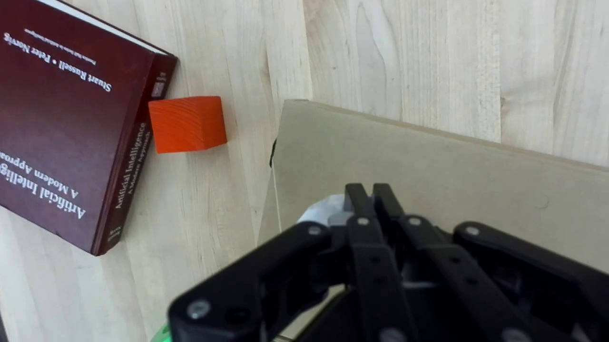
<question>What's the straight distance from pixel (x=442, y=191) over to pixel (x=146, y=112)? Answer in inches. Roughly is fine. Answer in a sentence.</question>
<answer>The actual distance between pixel (x=442, y=191) and pixel (x=146, y=112) is close to 12 in.</answer>
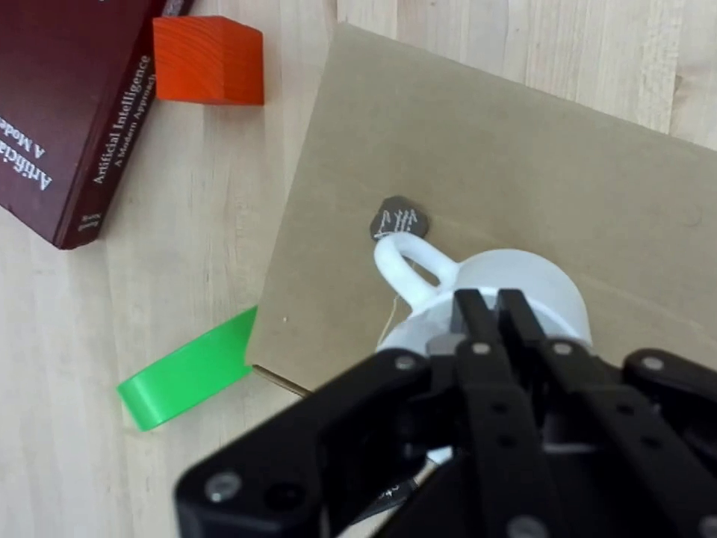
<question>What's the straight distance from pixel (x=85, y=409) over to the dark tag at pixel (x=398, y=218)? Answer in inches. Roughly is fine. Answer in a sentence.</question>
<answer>The actual distance between pixel (x=85, y=409) and the dark tag at pixel (x=398, y=218) is close to 16 in.</answer>
